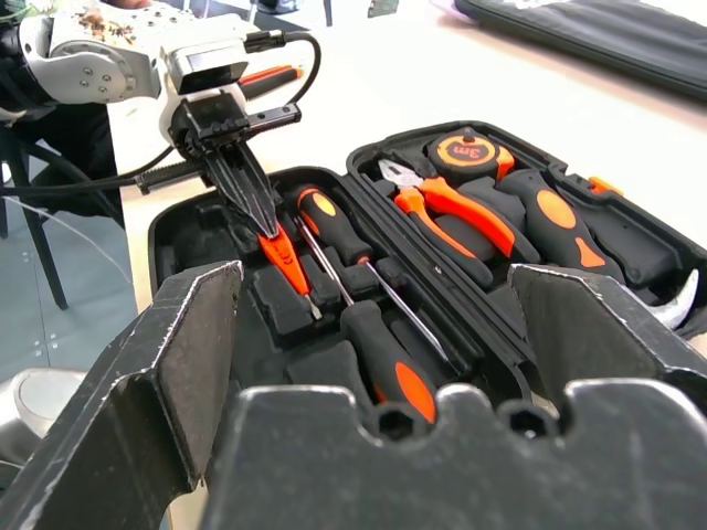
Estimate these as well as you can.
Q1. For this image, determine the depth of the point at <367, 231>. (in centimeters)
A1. About 28.6 cm from the camera.

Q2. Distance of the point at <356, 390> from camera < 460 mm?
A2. Yes.

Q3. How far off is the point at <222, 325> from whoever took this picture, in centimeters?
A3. I'd estimate 8.6 cm.

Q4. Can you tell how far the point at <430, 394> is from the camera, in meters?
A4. That's 0.193 m.

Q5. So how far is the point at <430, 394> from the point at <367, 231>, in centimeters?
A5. Estimated: 12.4 cm.

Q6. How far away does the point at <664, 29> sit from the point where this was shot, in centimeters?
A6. Looks like 49.6 cm.

